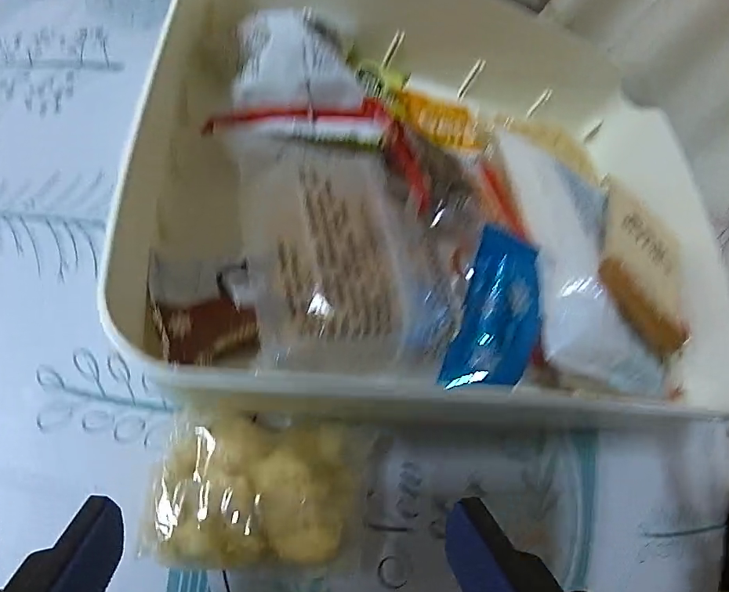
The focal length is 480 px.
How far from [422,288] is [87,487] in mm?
157

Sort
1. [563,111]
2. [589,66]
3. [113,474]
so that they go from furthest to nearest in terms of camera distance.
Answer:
[563,111] → [589,66] → [113,474]

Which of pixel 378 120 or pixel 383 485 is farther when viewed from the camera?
pixel 378 120

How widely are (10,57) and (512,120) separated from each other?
32.3cm

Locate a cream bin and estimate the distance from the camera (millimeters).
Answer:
(156,106), 144 millimeters

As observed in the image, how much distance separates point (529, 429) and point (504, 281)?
0.328 ft

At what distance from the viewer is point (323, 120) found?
221 millimetres

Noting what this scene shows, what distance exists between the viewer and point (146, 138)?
13.5 cm

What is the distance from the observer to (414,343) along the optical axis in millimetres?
185

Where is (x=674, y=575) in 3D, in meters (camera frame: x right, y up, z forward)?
(0.242, -0.185, 0.260)

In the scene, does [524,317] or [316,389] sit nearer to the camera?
[316,389]

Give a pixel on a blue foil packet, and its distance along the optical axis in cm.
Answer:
[493,309], 18.6 cm

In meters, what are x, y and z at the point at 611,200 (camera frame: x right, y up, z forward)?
(0.141, 0.058, 0.248)

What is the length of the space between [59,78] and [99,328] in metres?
0.168

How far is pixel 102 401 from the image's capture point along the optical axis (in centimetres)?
17.5

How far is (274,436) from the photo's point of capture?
16.4 cm

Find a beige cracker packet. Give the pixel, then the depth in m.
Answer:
[642,261], 0.215 m

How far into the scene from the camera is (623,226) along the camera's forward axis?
22.8 centimetres

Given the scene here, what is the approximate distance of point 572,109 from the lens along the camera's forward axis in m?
0.337

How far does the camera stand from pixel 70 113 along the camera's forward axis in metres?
0.221
